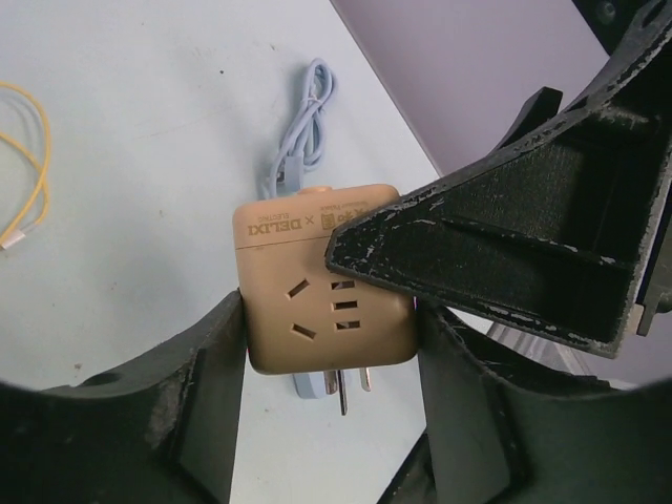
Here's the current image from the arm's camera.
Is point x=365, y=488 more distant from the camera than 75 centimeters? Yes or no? no
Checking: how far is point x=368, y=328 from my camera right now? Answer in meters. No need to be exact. 0.13 meters
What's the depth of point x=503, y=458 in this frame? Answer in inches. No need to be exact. 3 inches
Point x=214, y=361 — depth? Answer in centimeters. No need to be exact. 10 centimeters
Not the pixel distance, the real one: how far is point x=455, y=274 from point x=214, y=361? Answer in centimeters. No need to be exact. 7 centimeters
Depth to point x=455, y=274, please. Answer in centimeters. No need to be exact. 12 centimeters
